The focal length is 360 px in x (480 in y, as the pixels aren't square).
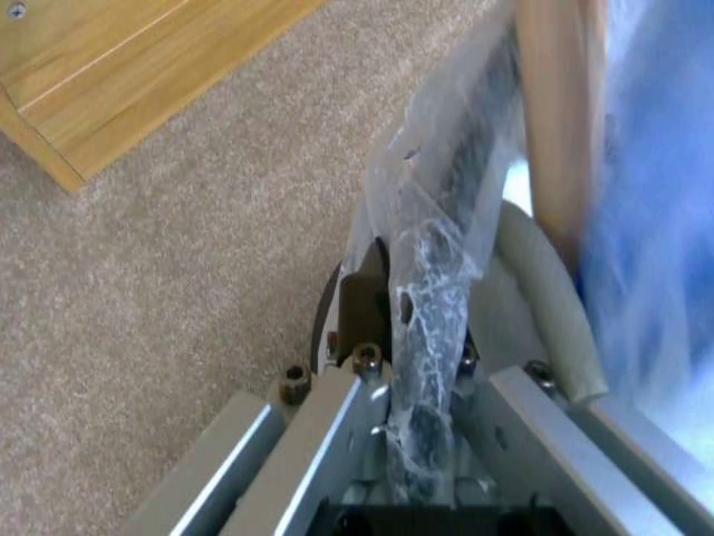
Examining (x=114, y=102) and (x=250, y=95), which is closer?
(x=114, y=102)

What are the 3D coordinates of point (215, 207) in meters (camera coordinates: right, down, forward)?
(-0.143, -0.048, 0.372)

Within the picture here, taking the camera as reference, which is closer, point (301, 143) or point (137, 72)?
point (137, 72)

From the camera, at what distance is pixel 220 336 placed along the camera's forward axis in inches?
13.54

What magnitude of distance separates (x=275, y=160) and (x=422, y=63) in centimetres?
20.4

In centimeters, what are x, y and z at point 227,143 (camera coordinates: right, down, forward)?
(-13.7, -10.2, 39.0)

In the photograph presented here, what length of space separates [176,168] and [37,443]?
21.9 cm

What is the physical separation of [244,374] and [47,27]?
278mm

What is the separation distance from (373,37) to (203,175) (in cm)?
23.9

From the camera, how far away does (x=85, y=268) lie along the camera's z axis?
34.2 centimetres

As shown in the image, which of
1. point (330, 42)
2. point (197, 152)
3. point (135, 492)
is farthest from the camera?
point (330, 42)

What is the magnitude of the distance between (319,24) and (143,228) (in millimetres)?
268

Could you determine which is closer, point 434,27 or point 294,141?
point 294,141

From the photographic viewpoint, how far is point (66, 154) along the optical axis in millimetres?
330

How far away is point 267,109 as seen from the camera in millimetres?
406

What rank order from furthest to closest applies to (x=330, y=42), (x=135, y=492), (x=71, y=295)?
(x=330, y=42)
(x=71, y=295)
(x=135, y=492)

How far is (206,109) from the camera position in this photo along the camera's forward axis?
0.396 metres

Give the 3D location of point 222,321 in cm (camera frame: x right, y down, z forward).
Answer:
(-12.7, 3.6, 34.7)

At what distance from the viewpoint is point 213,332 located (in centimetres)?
34.4

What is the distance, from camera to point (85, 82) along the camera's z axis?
308 mm

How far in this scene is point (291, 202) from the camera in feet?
1.260

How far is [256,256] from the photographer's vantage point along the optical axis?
36.6cm

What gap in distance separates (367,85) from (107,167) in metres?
0.287
